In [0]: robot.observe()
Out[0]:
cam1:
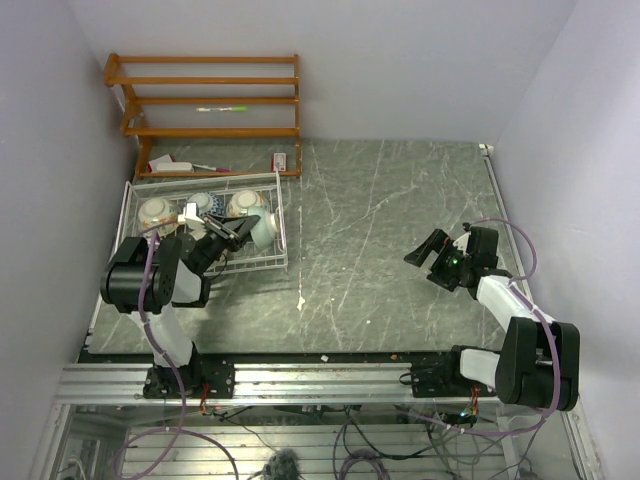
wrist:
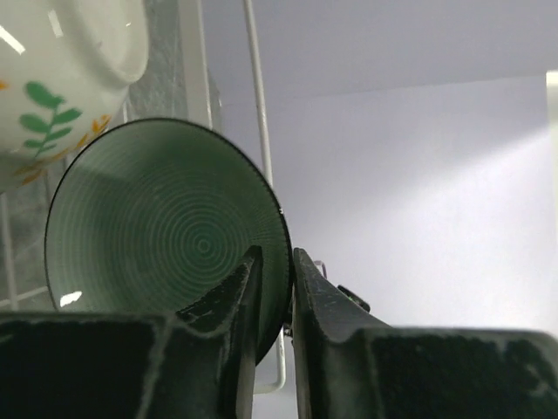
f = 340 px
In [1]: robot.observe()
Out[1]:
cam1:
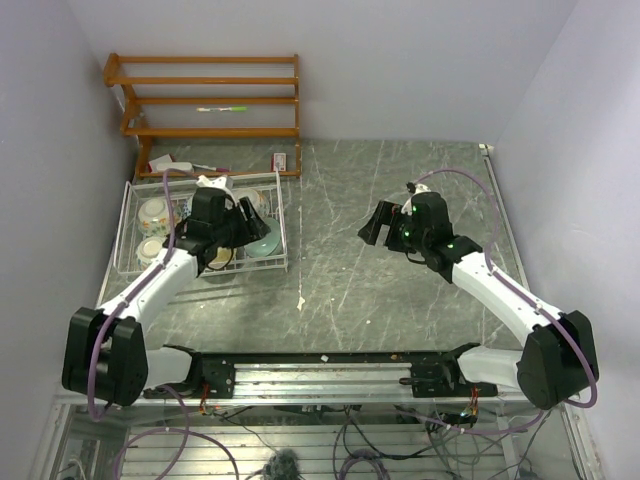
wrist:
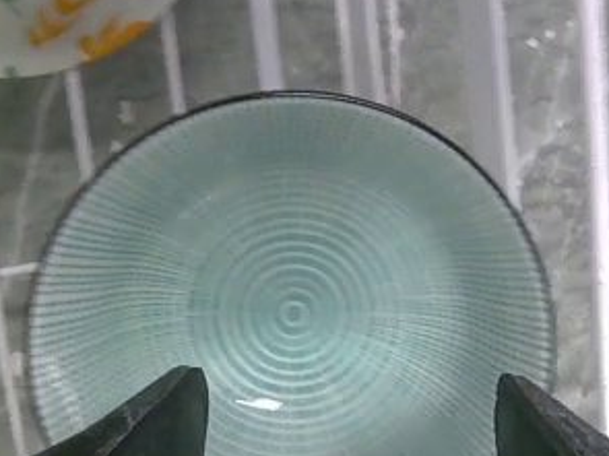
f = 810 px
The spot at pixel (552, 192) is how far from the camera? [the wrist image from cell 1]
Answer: 34.1 cm
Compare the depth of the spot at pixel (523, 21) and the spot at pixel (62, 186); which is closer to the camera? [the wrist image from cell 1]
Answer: The spot at pixel (62, 186)
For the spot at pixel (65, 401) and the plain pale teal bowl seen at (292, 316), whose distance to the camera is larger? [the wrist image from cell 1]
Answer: The plain pale teal bowl seen at (292, 316)
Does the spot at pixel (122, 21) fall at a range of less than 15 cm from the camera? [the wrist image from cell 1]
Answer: No
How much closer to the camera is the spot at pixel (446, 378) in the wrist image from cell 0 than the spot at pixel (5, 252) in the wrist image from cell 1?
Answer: 20.9 cm
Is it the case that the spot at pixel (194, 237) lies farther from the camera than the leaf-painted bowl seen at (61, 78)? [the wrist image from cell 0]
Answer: Yes
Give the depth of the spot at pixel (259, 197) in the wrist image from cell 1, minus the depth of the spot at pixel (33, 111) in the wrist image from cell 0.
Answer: 8.9 cm
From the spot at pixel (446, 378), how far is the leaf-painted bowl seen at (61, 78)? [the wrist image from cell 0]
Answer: 11.7 cm
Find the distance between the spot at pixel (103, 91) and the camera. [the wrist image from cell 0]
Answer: 11.2 cm
